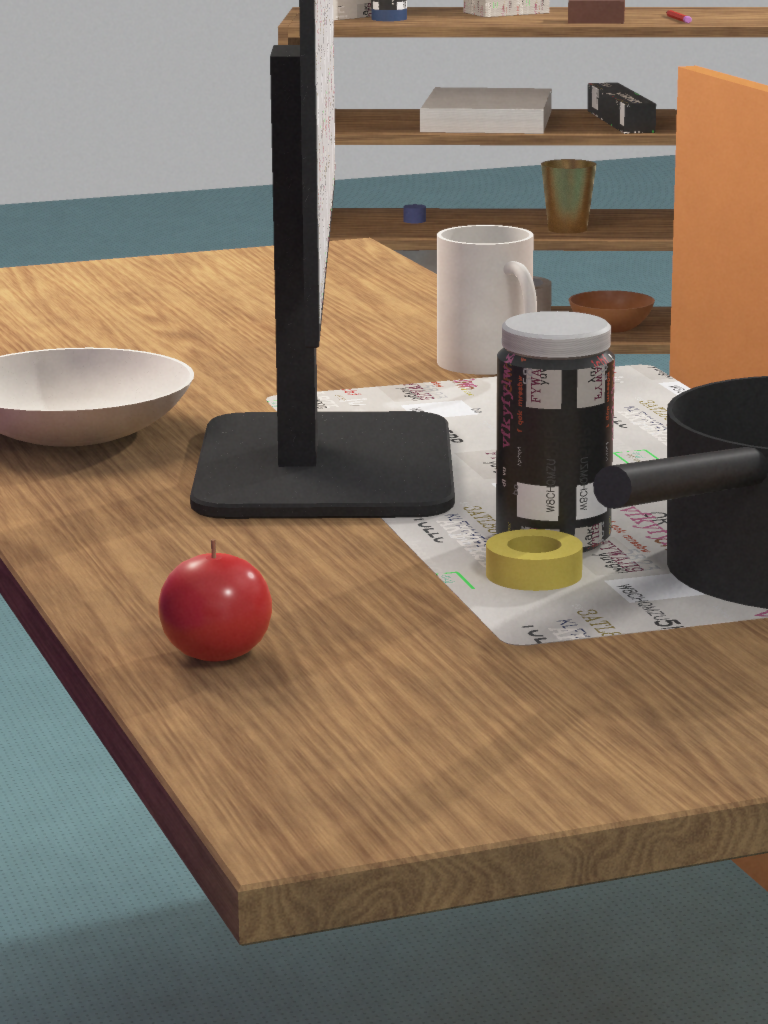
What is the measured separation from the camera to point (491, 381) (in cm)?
192.5

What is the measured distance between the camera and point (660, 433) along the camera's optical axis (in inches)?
70.34

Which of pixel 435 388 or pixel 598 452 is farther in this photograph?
pixel 435 388

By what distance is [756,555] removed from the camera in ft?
4.709

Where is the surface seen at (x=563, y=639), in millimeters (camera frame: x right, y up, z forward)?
(99, -70, 1398)

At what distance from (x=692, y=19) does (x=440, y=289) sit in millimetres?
1578

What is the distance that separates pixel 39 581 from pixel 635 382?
59.4 centimetres

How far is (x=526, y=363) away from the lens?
150.0 centimetres

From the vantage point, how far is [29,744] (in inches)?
114.57

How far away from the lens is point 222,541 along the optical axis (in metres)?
1.566

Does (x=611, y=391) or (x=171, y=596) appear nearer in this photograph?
(x=171, y=596)

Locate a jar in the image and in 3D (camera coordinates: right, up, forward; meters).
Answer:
(554, 424), at (0.101, 0.052, 1.503)

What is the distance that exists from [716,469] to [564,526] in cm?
18.1

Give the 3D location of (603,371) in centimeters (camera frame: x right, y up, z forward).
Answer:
(13.0, 8.3, 150.6)

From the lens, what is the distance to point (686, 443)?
145.5 cm

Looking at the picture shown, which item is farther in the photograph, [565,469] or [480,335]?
[480,335]

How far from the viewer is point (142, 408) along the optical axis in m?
1.735

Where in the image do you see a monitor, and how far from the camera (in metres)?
(339, 444), 1.730 metres

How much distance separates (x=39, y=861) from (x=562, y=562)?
127.6 cm
